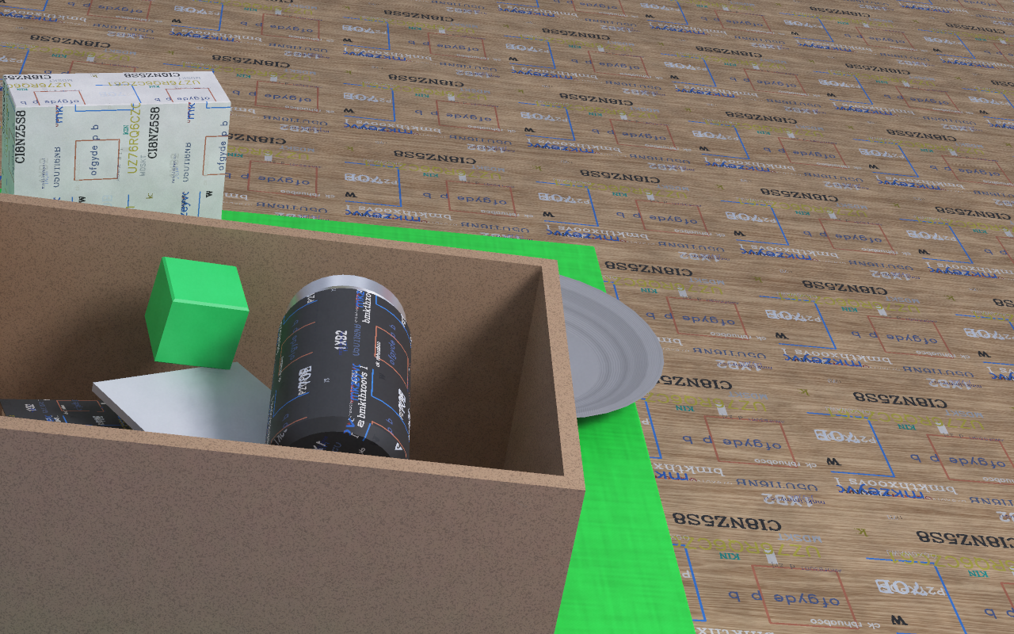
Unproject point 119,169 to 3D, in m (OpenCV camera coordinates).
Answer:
(-0.302, -0.114, 1.377)

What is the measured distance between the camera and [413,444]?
125.0 centimetres

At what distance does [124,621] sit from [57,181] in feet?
1.547

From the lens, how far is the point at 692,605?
2325 mm

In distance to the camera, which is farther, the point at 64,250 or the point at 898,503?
the point at 898,503

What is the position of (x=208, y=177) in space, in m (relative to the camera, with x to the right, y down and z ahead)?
(-0.238, -0.111, 1.411)

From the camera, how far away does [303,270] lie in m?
1.175

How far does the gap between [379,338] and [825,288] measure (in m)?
2.209

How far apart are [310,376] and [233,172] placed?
2229 mm

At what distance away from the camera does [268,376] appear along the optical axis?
3.991 ft

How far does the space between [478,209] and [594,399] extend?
1.788 meters

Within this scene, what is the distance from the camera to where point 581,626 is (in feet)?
3.970

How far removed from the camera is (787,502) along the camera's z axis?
2.562 m

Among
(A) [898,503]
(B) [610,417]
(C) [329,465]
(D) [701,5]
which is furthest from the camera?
(D) [701,5]

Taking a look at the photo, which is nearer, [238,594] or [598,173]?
[238,594]

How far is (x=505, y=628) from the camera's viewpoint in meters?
1.015

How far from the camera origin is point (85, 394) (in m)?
1.219
